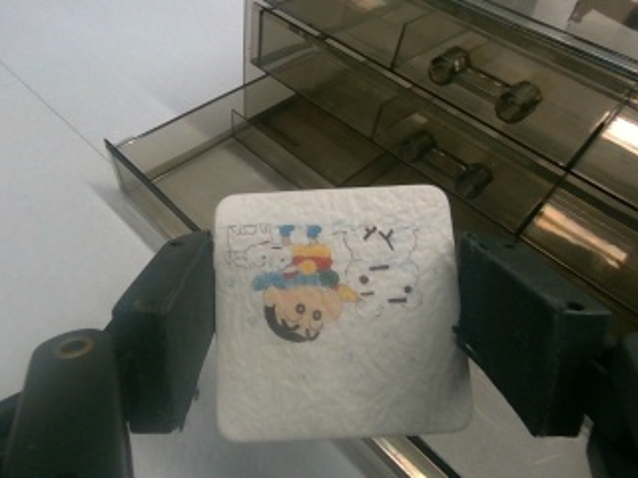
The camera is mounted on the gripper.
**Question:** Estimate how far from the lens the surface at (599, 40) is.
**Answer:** That's 125 millimetres.

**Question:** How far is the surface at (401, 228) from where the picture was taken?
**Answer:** The depth is 91 millimetres.

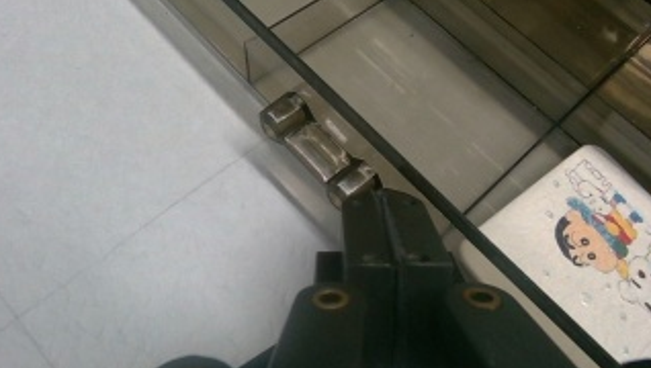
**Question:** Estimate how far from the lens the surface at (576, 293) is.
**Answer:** That's 117 millimetres.

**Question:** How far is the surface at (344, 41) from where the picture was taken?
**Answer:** The depth is 149 millimetres.

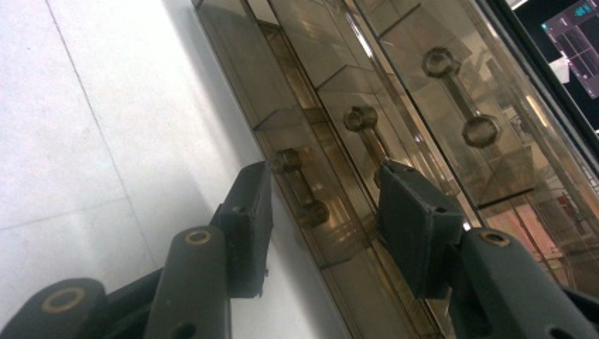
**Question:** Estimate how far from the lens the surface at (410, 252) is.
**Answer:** That's 77 millimetres.

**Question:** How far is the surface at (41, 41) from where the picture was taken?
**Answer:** The depth is 102 millimetres.

